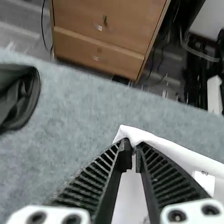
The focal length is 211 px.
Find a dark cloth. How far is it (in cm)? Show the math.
Location: (15, 98)
Edges: (19, 64), (19, 128)
Size in the image = 128 - 64 = 64 px
Physical size ~ 9.7 cm
Distance = focal length * physical size / size in the image = 211 * 9.7 / 64 = 32.0 cm
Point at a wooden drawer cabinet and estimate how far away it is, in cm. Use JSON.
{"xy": [105, 33], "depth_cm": 103.7}
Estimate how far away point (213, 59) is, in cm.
149.5
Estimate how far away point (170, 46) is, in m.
1.550
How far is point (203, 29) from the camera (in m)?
1.557
